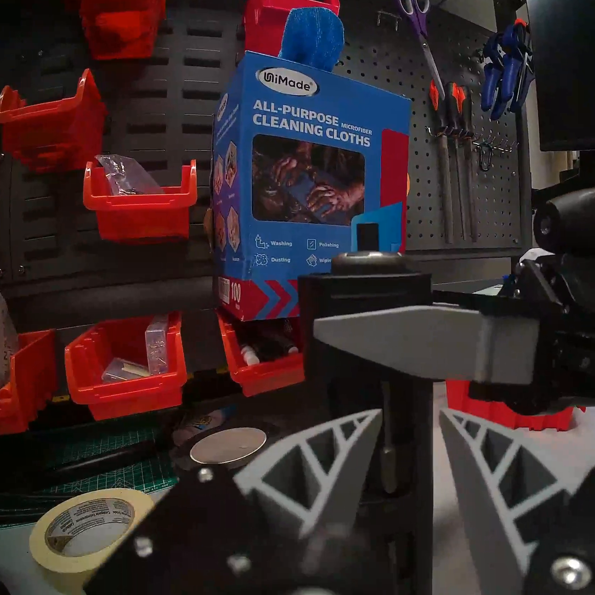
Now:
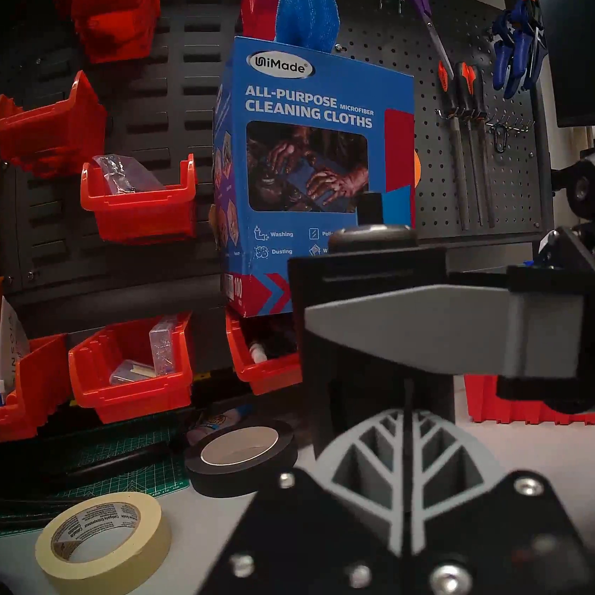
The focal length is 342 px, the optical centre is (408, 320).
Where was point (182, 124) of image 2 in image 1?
[180, 126]
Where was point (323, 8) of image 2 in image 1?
[329, 28]
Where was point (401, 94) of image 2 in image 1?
[397, 116]
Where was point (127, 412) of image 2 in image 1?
[120, 410]
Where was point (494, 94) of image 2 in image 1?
[481, 115]
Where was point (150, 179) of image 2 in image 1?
[149, 180]
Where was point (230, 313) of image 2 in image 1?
[223, 315]
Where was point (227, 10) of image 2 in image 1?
[230, 16]
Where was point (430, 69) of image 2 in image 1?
[422, 87]
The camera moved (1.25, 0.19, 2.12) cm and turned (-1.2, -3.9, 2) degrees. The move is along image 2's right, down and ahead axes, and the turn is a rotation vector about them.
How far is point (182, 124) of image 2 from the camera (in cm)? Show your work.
Same point in image 1: (180, 126)
Lens distortion: too large to triangulate
Depth ≈ 40.1 cm
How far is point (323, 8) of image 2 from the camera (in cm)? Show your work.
Same point in image 1: (329, 28)
Lens distortion: too large to triangulate
Depth ≈ 26.5 cm
